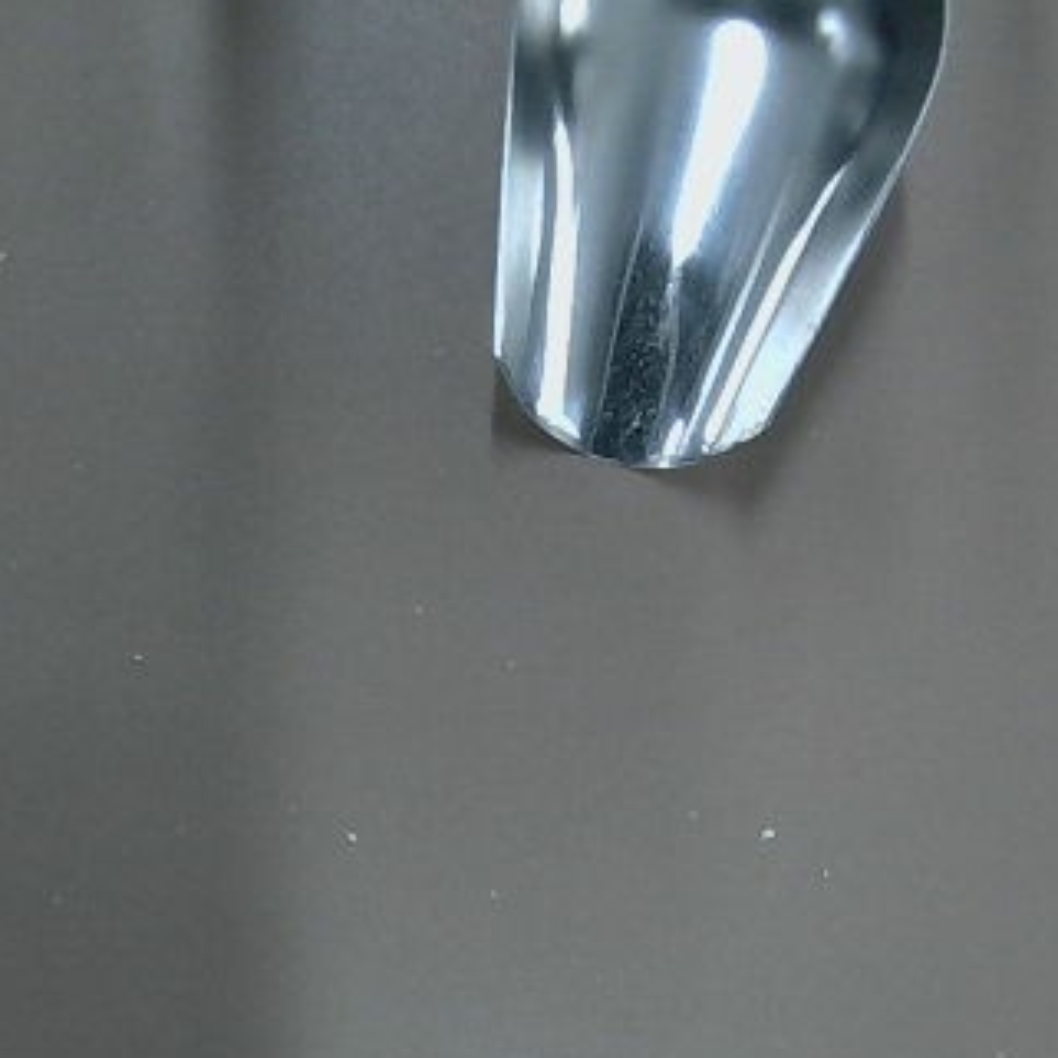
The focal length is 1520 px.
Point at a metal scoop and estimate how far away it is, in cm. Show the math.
Position in the image: (723, 77)
Edge pixels: (502, 177), (887, 196)
Size in pixels = √((887 − 502)² + (196 − 177)²) = 385 px
True size ≈ 9.0 cm
Distance from the camera = focal length × true size ÷ size in pixels = 1520 × 9.0 ÷ 385 = 35.5 cm
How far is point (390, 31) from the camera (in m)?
0.379
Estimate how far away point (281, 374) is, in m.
0.376
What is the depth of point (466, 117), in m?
0.380
